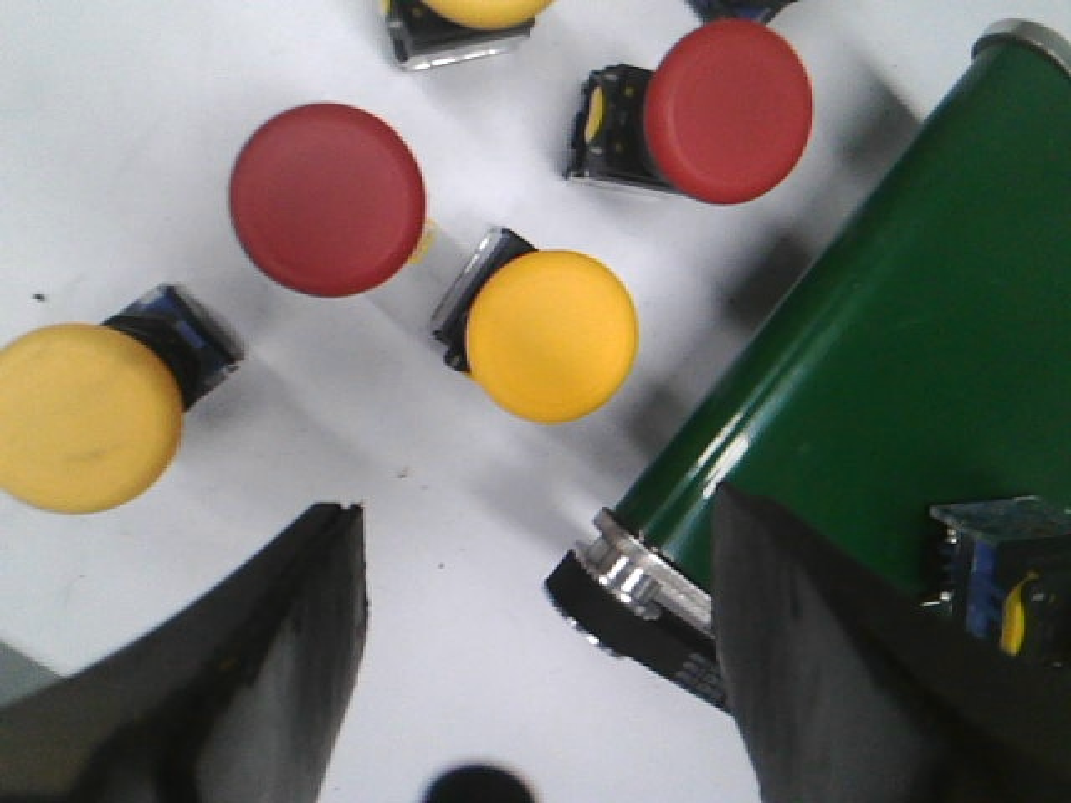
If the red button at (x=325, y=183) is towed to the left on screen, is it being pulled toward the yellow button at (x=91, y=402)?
Yes

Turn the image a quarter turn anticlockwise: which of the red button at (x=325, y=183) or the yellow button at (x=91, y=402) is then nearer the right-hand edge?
The yellow button

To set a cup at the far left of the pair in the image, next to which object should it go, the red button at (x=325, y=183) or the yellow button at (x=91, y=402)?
The yellow button

